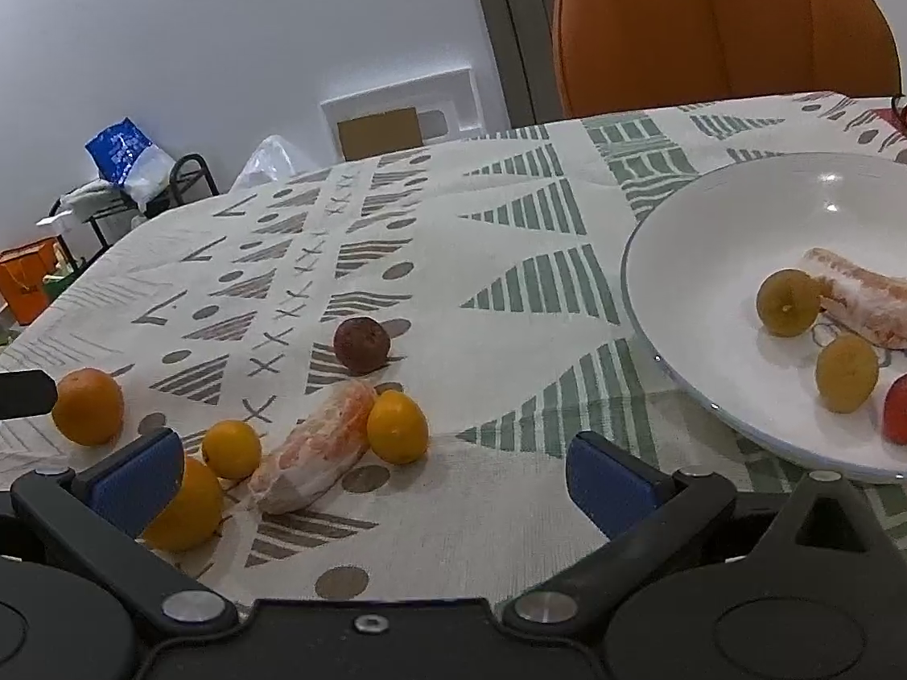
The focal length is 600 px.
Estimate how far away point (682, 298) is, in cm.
21.8
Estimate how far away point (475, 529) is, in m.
0.187
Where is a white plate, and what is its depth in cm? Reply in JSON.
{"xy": [838, 209], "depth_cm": 22.6}
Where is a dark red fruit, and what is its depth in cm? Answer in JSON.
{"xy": [362, 346], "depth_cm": 27.2}
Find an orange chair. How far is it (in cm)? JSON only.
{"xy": [727, 6], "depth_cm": 59.8}
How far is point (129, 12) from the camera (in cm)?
171.0
